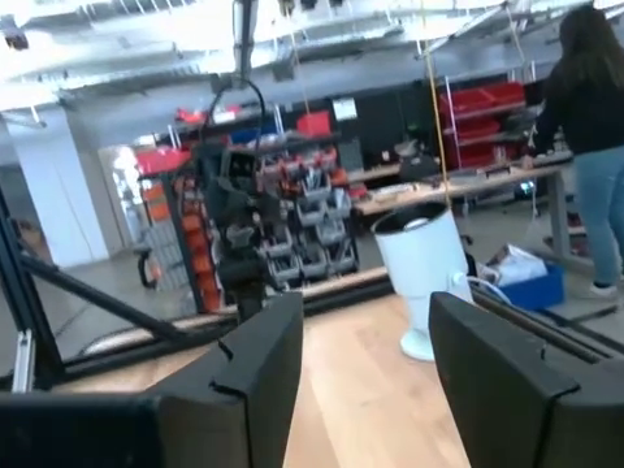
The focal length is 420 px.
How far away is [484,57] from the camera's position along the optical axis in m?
4.86

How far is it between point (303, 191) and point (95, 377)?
1.75 m

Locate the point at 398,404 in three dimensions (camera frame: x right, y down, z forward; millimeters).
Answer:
(98, 194, 470)

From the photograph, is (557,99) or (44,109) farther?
(44,109)

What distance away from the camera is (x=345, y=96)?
190.26 inches

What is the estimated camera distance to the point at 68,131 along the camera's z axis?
16.496 feet

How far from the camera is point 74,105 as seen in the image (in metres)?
5.00

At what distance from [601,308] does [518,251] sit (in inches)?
20.76

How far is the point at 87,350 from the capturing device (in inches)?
32.79

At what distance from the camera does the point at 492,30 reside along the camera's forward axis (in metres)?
4.84

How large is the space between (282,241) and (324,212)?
0.975 ft

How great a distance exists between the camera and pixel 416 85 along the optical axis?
191.19 inches

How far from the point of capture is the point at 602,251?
2.35m

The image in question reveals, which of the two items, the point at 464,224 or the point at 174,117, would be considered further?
the point at 174,117

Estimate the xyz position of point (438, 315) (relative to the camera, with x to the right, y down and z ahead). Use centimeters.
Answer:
(3.0, 1.9, 9.8)

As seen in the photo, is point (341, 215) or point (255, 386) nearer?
point (255, 386)

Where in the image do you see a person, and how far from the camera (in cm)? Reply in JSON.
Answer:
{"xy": [596, 144], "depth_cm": 214.3}

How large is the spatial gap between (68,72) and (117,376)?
5110 millimetres
